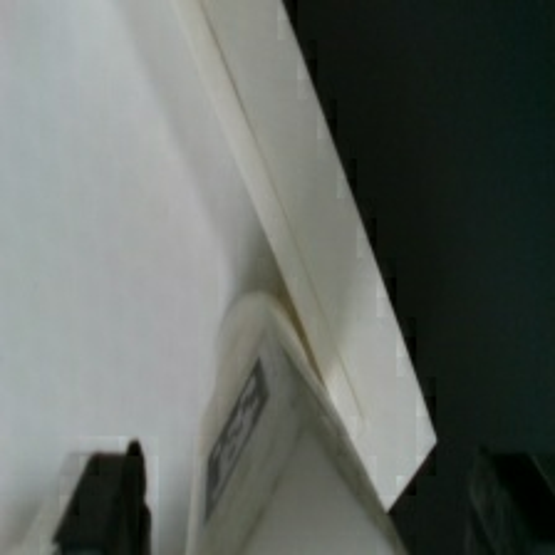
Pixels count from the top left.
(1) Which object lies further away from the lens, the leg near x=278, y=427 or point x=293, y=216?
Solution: Point x=293, y=216.
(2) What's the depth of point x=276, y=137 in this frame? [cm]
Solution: Roughly 12.2 centimetres.
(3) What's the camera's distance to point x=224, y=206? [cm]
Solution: Roughly 14.7 centimetres.
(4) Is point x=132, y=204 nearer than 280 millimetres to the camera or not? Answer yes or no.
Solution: Yes.
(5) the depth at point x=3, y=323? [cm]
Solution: Roughly 13.8 centimetres.
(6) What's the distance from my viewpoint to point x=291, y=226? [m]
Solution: Roughly 0.126 metres.
